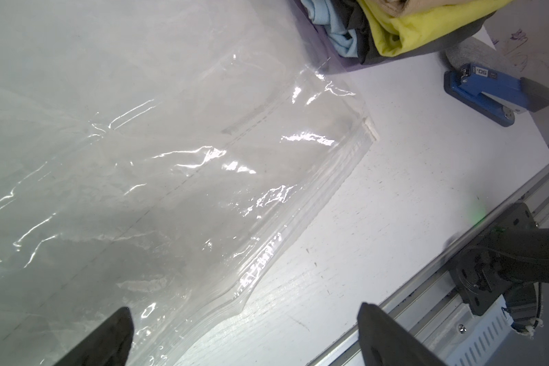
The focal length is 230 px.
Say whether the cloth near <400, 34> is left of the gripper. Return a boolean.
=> false
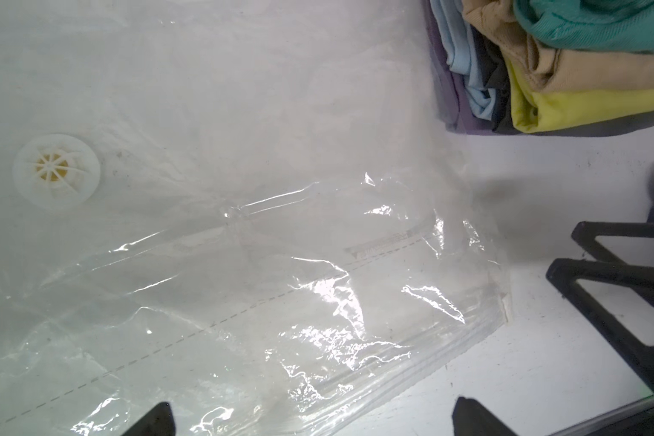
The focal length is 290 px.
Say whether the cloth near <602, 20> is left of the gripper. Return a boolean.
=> false
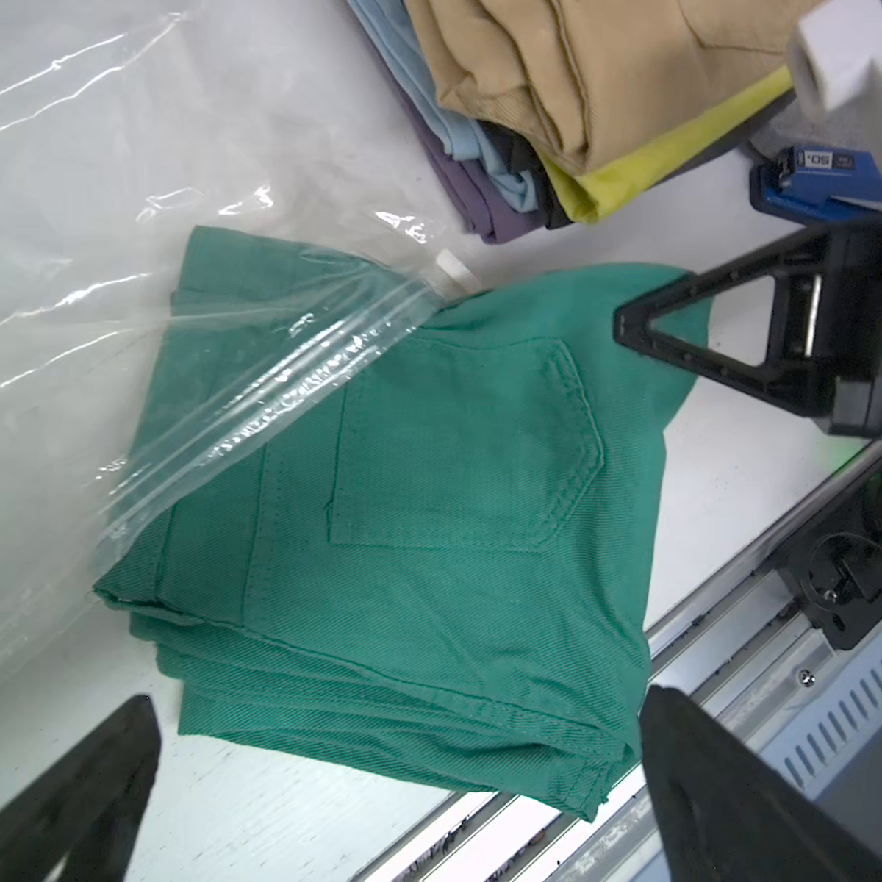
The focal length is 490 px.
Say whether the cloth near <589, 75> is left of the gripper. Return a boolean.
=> false
